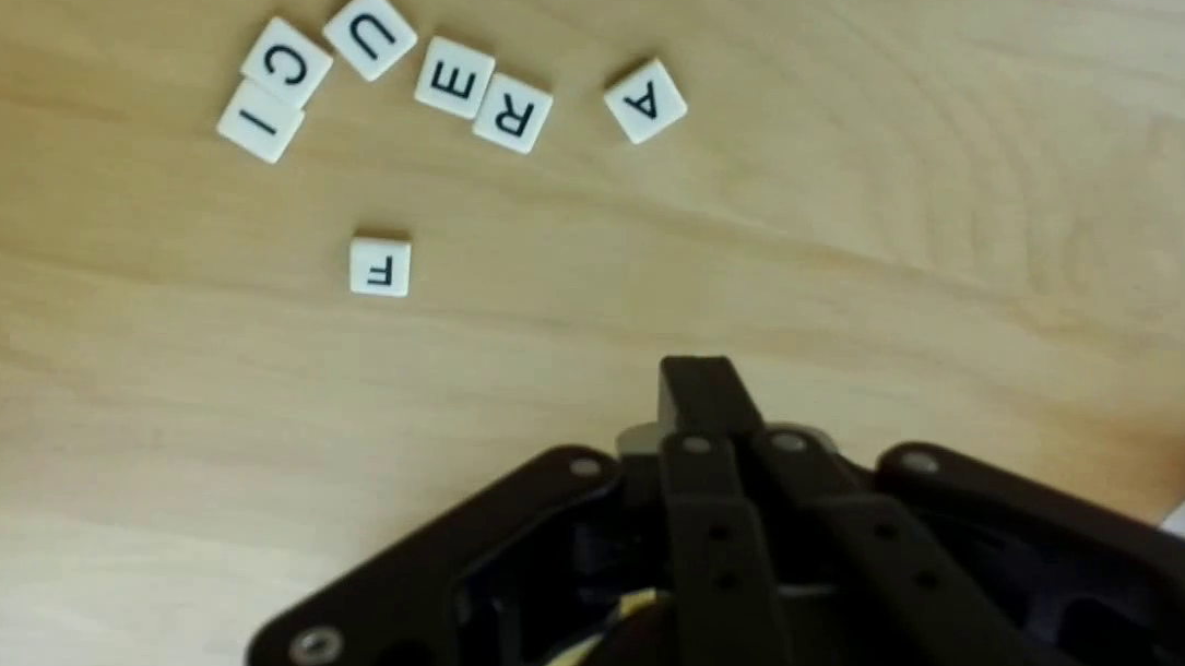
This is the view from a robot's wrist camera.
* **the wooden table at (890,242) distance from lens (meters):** 0.27
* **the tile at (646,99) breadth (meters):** 0.02
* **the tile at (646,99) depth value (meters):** 0.23
